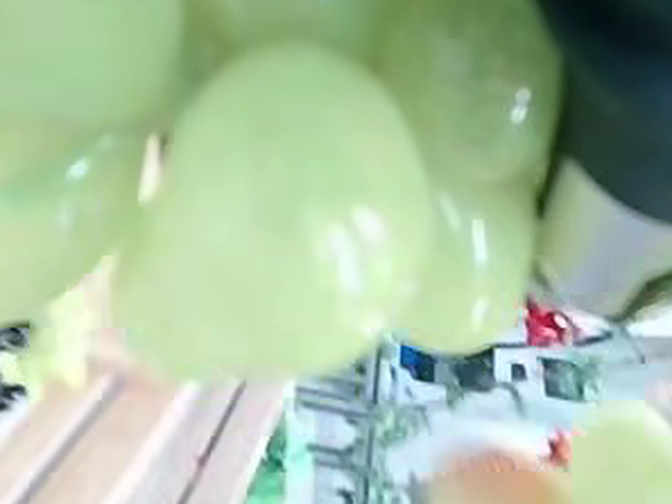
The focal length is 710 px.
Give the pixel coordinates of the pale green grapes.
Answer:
(281, 222)

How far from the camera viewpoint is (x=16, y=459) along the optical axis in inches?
18.76

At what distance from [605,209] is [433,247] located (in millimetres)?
20

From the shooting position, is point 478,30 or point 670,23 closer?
point 670,23

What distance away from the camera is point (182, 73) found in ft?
0.263

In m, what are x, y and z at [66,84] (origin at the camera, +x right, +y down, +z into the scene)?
(-0.025, -0.016, 0.071)

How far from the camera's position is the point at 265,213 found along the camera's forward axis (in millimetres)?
70

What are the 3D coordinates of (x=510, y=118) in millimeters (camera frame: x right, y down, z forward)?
(20, -15, 78)

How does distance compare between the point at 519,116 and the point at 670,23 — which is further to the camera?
the point at 519,116

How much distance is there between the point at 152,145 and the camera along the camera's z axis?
3.25 inches

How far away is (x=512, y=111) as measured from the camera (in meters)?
0.078

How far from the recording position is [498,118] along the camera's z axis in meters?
0.079

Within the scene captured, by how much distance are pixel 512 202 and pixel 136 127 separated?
0.143ft

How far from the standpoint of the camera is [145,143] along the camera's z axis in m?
0.082

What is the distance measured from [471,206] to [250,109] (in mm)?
29

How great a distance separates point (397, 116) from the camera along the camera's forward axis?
76 millimetres
